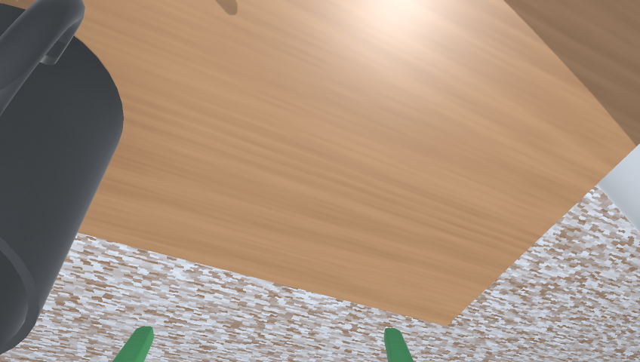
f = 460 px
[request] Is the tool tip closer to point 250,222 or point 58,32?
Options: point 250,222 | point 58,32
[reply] point 58,32
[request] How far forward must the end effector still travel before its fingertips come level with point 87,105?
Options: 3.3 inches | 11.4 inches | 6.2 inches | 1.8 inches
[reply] 3.3 inches
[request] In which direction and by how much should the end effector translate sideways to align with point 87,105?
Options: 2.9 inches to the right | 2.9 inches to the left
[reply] 2.9 inches to the left
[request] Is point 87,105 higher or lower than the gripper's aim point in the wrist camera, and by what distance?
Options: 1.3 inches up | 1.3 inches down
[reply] 1.3 inches up
